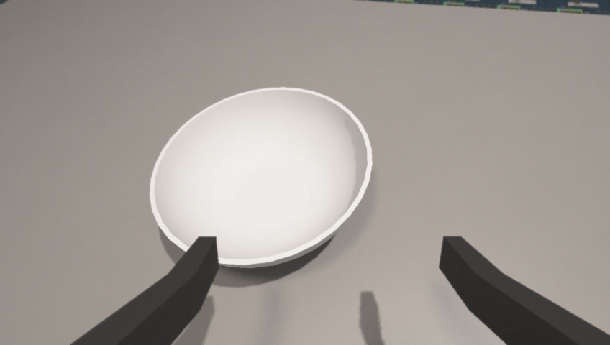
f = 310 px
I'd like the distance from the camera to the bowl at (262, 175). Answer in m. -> 0.266 m.
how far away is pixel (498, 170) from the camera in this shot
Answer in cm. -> 24.5 cm.
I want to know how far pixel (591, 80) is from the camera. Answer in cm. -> 29.3 cm.
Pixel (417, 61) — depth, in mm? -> 344 mm.
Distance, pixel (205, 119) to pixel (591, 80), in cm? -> 36.0 cm.
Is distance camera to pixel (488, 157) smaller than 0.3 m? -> Yes.
